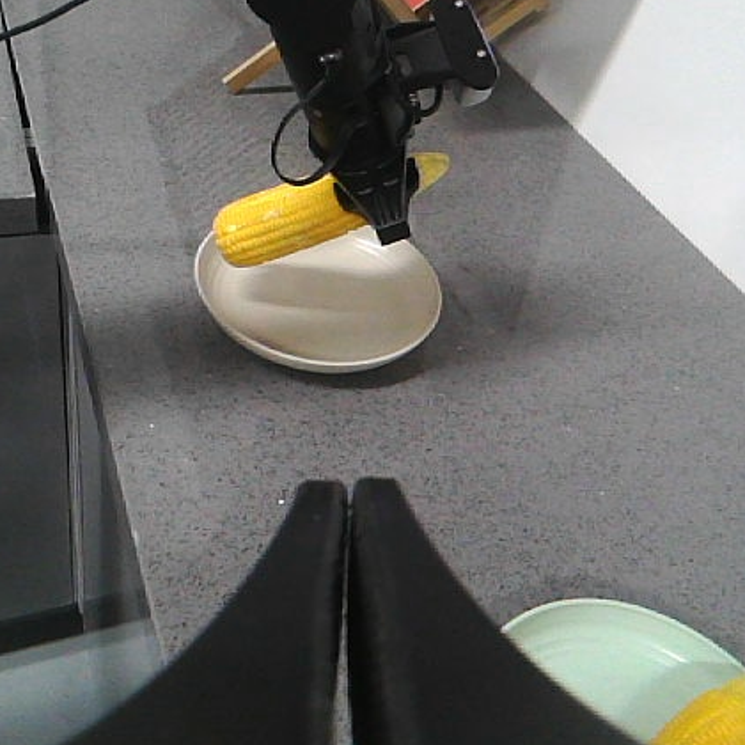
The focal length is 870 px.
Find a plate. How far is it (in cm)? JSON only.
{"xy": [346, 304], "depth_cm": 69.4}
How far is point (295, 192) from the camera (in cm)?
59.1
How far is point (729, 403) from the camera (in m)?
0.703
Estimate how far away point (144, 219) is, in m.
0.737
